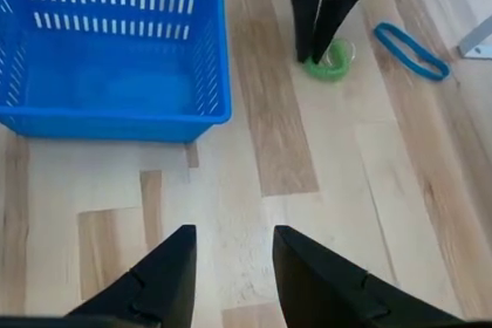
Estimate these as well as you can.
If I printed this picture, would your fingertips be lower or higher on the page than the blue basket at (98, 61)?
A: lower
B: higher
A: lower
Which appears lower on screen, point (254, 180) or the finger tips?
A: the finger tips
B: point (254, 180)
A: the finger tips
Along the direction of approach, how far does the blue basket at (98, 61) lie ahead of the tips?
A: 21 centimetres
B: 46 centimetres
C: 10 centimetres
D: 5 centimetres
A: 21 centimetres
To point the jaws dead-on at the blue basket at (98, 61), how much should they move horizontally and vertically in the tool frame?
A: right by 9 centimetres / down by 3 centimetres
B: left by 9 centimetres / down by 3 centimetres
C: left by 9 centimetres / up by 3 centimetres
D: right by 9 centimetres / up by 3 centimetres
C: left by 9 centimetres / up by 3 centimetres
